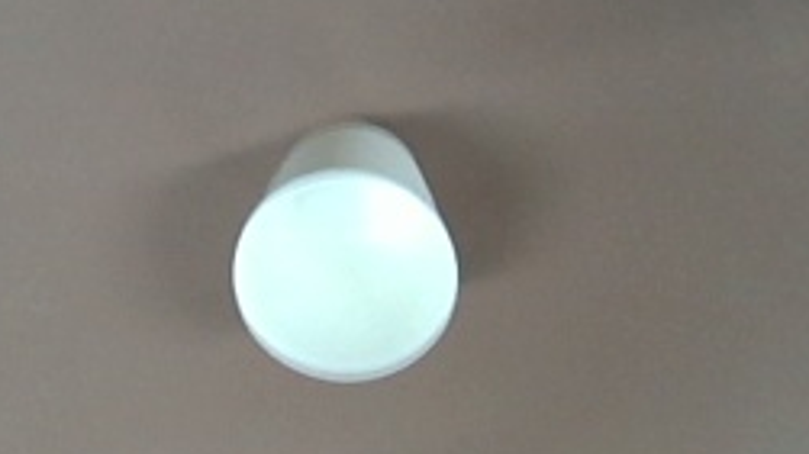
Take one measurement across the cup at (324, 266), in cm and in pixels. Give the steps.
Real size: about 7.6 cm
Edges: (239, 309), (435, 211)
Size in the image = sqrt((435 - 239)^2 + (309 - 211)^2) = 219 px
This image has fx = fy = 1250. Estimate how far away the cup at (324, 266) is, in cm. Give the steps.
Distance = focal length * real size / size in the image = 1250 * 7.6 / 219 = 43.4 cm
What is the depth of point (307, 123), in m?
0.504
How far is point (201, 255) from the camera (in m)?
0.525
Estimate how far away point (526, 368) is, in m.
0.534
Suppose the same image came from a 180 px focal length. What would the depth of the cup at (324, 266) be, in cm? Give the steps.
Distance = focal length * real size / size in the image = 180 * 7.6 / 219 = 6.2 cm
